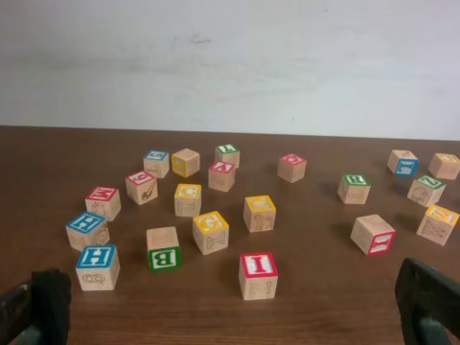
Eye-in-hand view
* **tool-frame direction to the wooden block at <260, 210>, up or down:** Down.
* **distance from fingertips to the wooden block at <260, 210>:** 26.8 cm.
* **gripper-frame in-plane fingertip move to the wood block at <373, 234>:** Right 16.0 cm, down 13.2 cm.
